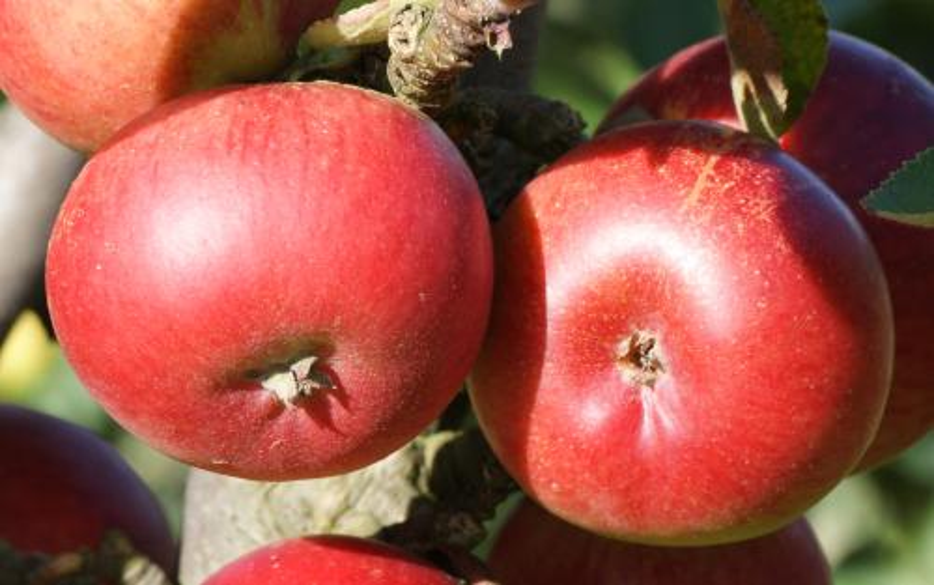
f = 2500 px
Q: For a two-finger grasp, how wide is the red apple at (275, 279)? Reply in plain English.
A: Measured across, the red apple at (275, 279) comes to 7.4 cm.
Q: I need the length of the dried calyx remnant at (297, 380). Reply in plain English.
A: The physical length of the dried calyx remnant at (297, 380) comes to roughly 1.2 cm.
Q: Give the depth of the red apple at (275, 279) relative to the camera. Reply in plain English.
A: Relative to the camera, the red apple at (275, 279) sits at a depth of 41.4 cm.
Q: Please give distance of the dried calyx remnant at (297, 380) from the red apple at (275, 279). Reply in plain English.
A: The 3D distance between the dried calyx remnant at (297, 380) and the red apple at (275, 279) comes to 2.1 cm.
